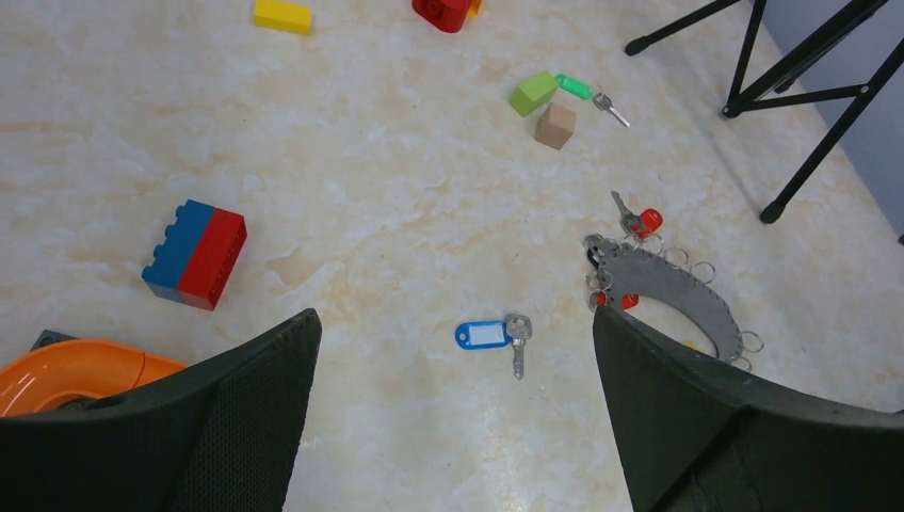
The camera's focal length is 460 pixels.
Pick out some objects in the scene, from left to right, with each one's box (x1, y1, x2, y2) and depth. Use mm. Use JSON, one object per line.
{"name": "blue and red block", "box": [142, 199, 247, 310], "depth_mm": 301}
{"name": "red plastic toy", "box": [177, 209, 247, 310], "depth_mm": 297}
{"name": "key with blue tag", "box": [455, 320, 512, 350], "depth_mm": 373}
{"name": "green cube", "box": [510, 70, 559, 117], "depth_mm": 477}
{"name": "wooden cube", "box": [535, 102, 577, 149], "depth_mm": 460}
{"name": "gray key holder", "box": [584, 235, 763, 371], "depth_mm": 448}
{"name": "key with red tag", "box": [611, 191, 663, 240], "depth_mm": 476}
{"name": "black metal tripod", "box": [625, 0, 904, 224], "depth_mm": 530}

